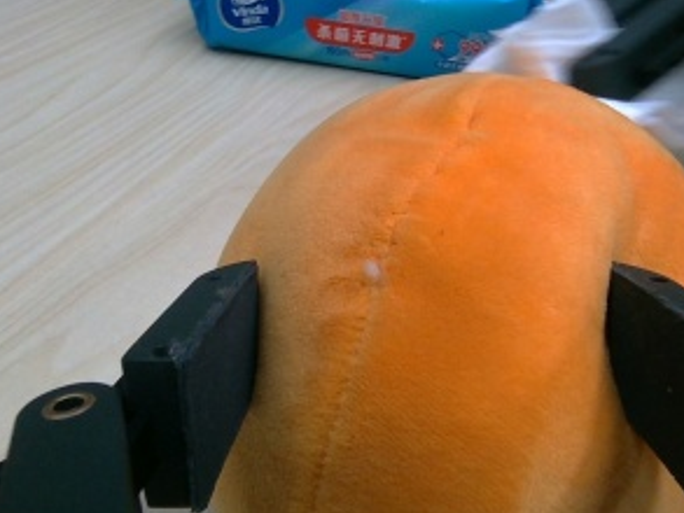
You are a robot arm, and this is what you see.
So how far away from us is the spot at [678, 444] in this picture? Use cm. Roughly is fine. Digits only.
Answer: 7
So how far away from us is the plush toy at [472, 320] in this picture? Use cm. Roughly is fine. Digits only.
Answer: 7
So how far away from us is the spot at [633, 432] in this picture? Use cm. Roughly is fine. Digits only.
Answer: 8
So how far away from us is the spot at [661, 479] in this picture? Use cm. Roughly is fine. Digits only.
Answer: 8
